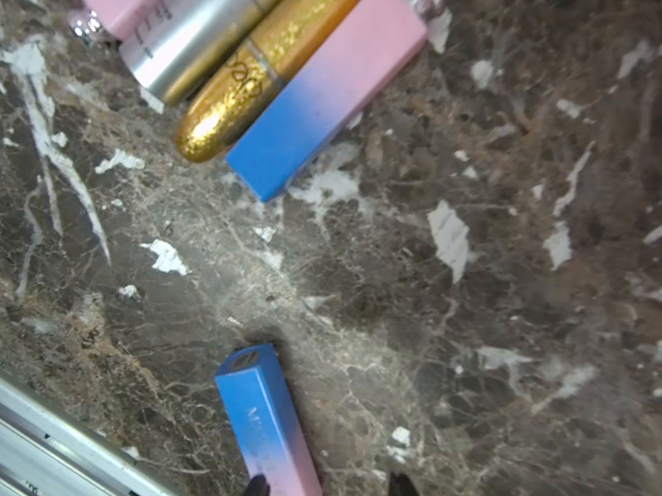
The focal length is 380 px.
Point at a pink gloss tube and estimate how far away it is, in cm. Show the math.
Position in the image: (380, 35)
Edge pixels: (313, 54), (366, 103)
Apparent span = √((366 - 313)² + (103 - 54)²) = 72 px
Real span ≈ 2.1 cm
Depth = focal length × real span / apparent span = 380 × 2.1 / 72 = 11.1 cm
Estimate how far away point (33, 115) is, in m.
0.14
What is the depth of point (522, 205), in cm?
13.3
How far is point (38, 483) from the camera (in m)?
0.18
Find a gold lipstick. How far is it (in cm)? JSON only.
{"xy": [314, 8], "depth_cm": 11.2}
